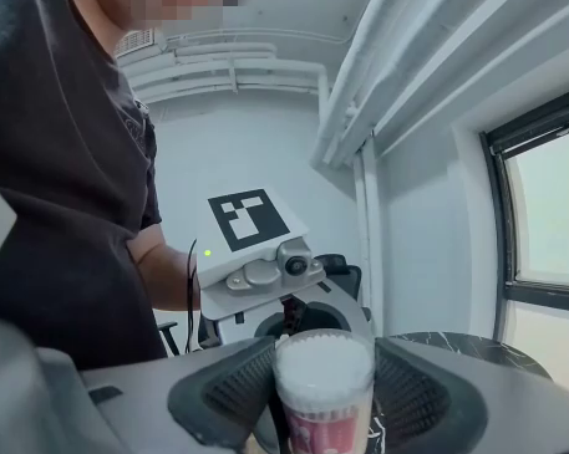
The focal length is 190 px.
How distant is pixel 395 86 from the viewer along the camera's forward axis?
699 millimetres

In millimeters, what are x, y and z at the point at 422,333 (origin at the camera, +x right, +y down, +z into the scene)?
(665, 534, 684)

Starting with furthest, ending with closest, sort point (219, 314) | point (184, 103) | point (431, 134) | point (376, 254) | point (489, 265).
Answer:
point (184, 103)
point (376, 254)
point (431, 134)
point (489, 265)
point (219, 314)

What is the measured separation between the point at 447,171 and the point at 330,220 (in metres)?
1.067

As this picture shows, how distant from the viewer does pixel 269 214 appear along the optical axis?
0.157 meters

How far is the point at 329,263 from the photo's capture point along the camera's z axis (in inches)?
57.73

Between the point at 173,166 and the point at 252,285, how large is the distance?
200.5 cm

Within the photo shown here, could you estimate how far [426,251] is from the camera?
0.896 m

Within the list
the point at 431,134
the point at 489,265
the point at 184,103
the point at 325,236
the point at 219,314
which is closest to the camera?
the point at 219,314

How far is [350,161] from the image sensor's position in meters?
1.519

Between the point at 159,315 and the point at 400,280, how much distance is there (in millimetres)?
2030

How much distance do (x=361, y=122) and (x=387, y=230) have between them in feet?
2.708

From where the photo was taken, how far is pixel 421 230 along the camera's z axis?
0.943 meters

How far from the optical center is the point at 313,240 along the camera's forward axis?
65.09 inches

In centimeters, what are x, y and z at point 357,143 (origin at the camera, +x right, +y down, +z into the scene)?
(50.5, -61.5, 124.2)

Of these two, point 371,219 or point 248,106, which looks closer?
point 371,219

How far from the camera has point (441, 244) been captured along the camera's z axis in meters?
0.775

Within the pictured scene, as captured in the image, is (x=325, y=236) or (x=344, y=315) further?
(x=325, y=236)

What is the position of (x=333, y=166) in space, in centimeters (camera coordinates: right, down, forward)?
(43.6, -57.8, 169.4)

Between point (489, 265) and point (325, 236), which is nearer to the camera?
point (489, 265)

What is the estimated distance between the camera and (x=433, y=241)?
0.834 metres

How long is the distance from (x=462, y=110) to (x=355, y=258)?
1373 mm

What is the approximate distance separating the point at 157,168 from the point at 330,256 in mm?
1824
